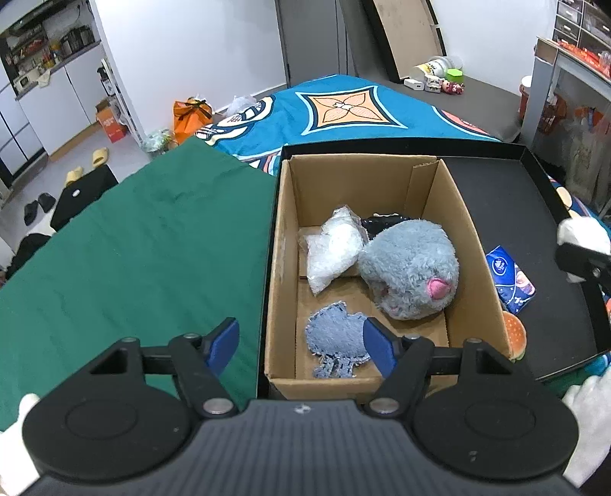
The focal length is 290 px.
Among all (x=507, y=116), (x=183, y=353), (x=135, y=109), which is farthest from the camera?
(x=135, y=109)

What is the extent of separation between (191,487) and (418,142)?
42.2 cm

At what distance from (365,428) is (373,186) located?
24.2 cm

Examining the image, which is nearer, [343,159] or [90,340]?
[343,159]

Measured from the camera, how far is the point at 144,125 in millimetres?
1106

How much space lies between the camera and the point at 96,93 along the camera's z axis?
4.943 feet

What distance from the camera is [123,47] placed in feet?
2.605

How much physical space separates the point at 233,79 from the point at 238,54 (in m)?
0.145

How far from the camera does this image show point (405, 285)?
191 millimetres

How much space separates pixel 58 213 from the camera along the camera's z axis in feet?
2.572

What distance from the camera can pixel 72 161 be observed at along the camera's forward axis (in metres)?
1.471

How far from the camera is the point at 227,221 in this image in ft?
1.149

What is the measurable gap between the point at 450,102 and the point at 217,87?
1.145 metres

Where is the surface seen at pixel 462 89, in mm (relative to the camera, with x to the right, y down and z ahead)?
(438, -448, 584)

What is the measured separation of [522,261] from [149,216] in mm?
507

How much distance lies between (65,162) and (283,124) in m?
2.082

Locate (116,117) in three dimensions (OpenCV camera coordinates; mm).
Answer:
(-1187, -879, 1381)

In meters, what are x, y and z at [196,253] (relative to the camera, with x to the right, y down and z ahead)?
(-0.127, -0.002, 0.327)

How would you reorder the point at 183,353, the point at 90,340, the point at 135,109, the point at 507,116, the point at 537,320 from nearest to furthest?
1. the point at 183,353
2. the point at 537,320
3. the point at 90,340
4. the point at 507,116
5. the point at 135,109

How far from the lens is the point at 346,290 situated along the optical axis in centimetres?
26.3

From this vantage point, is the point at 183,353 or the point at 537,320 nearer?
the point at 183,353

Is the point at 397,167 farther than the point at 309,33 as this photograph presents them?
No

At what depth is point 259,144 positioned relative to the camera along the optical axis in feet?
1.446
